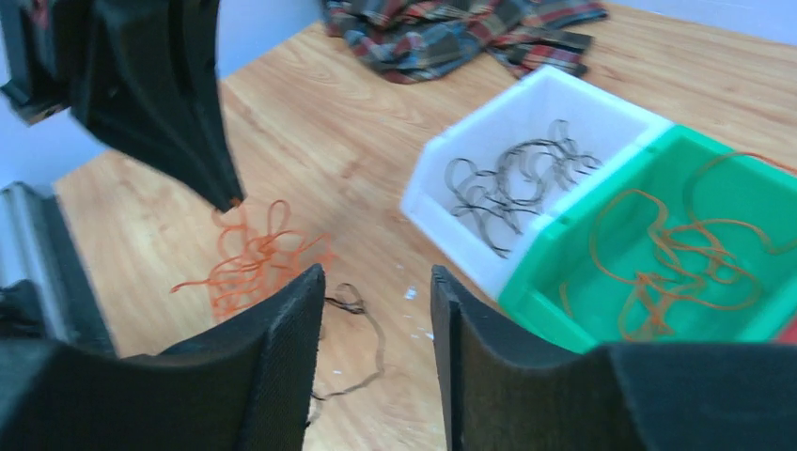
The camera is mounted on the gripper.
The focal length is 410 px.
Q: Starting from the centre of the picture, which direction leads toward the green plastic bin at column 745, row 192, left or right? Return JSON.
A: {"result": "right"}
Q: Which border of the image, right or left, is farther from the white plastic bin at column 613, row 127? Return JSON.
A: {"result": "left"}
